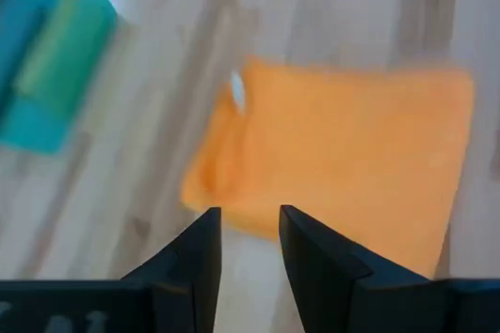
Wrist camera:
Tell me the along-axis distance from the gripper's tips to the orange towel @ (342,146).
Around 5.6 inches forward.

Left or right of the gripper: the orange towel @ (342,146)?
Pretty sure it's right.

